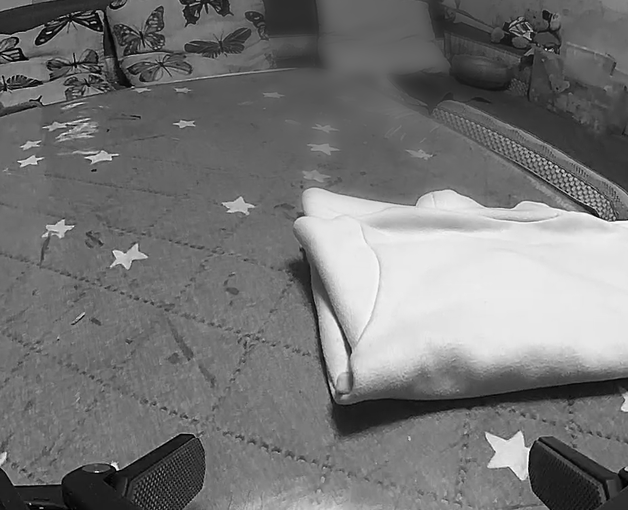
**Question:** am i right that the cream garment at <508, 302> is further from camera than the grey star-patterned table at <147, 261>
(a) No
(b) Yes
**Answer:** a

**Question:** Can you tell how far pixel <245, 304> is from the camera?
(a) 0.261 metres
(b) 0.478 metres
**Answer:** a

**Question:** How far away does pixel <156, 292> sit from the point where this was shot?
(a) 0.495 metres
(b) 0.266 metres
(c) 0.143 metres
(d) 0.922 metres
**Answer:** b

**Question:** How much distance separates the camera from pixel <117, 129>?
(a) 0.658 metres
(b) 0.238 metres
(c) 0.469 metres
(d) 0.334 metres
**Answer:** c

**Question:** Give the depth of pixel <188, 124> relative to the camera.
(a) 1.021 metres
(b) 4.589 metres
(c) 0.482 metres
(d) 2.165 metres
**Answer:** c

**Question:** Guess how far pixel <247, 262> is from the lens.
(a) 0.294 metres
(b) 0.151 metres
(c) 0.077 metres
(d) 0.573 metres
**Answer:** a

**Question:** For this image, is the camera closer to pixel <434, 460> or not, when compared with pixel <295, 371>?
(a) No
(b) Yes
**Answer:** b

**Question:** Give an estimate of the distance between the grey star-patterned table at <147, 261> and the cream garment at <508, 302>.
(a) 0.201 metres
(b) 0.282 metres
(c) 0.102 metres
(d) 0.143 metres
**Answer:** a

